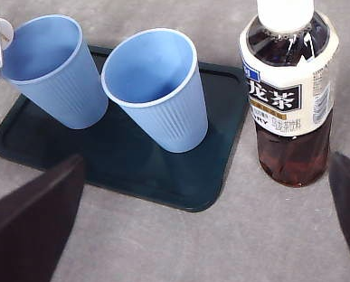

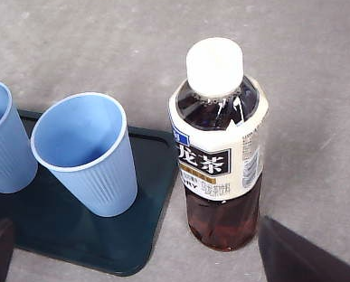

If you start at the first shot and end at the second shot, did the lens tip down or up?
up
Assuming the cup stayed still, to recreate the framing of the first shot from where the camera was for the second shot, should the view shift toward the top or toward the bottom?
toward the bottom
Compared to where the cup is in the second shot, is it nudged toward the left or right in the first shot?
right
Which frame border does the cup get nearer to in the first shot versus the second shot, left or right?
right
